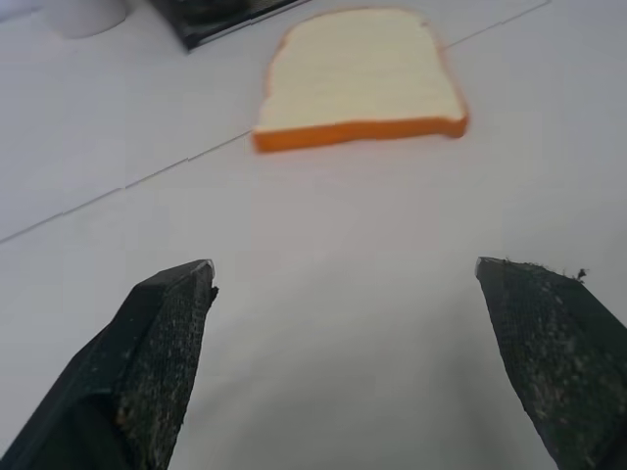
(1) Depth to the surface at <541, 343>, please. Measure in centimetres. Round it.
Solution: 7 centimetres
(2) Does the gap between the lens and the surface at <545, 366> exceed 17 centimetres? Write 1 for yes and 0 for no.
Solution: 0
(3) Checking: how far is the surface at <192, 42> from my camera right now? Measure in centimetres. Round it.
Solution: 30 centimetres
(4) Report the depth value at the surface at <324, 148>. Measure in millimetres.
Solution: 203 millimetres
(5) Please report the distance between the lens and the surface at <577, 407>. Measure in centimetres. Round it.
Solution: 6 centimetres
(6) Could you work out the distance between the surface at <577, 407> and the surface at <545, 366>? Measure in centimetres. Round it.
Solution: 1 centimetre
